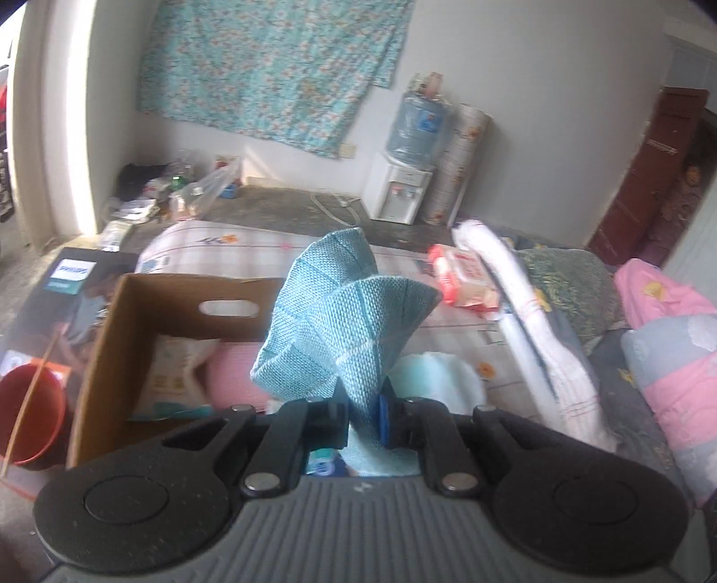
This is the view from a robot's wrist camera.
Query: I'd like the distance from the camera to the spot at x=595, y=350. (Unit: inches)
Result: Close to 24.5 inches.
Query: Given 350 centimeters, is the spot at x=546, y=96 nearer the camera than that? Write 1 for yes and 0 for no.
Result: 1
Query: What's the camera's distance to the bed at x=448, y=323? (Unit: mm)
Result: That's 604 millimeters.
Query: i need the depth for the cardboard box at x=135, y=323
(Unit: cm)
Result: It's about 36.8 centimeters away.
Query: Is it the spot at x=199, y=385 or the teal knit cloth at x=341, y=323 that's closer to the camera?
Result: The teal knit cloth at x=341, y=323, it seems.
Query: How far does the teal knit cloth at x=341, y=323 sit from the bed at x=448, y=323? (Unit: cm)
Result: I get 50.5 centimeters.
